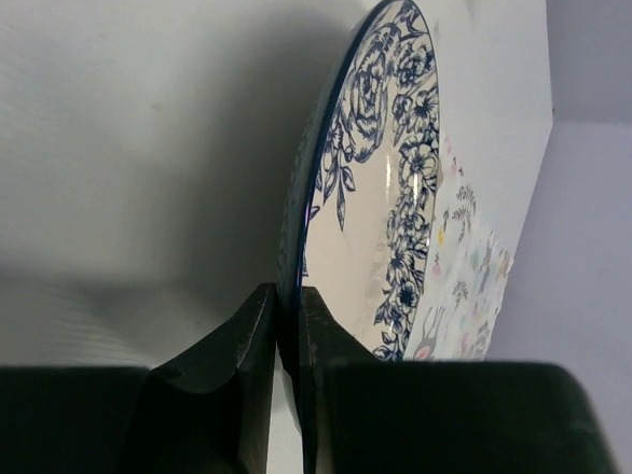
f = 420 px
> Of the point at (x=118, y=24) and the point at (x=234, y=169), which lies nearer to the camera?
The point at (x=118, y=24)
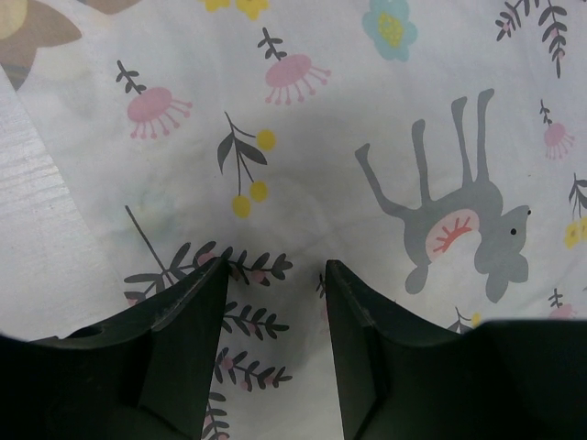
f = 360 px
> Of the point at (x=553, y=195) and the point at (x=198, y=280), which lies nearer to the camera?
The point at (x=198, y=280)
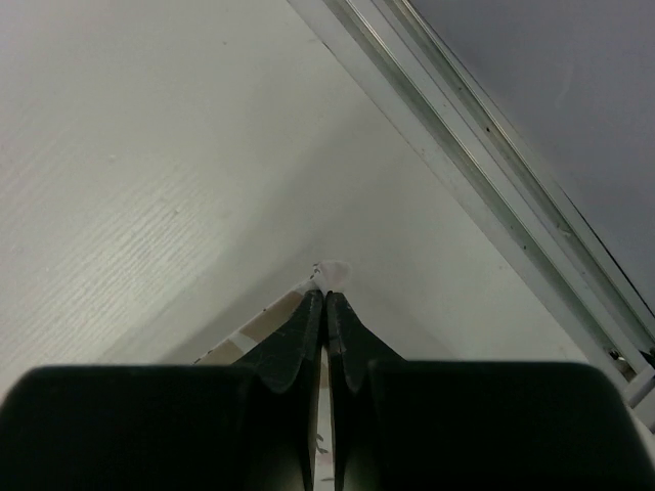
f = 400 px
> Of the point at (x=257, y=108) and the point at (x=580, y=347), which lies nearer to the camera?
The point at (x=257, y=108)
